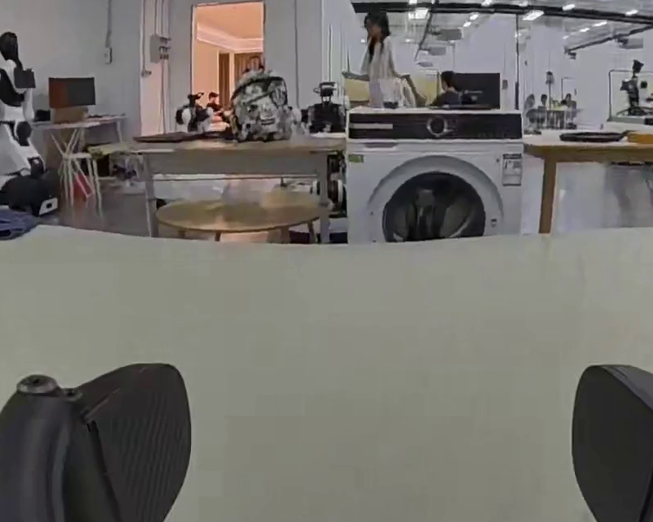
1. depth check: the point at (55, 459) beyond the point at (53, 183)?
No.
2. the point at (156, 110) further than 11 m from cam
No.
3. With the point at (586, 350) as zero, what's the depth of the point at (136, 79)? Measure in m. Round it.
Roughly 5.1 m.
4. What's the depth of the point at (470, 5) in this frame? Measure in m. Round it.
Roughly 6.9 m.
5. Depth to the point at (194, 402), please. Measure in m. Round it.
Roughly 0.5 m.
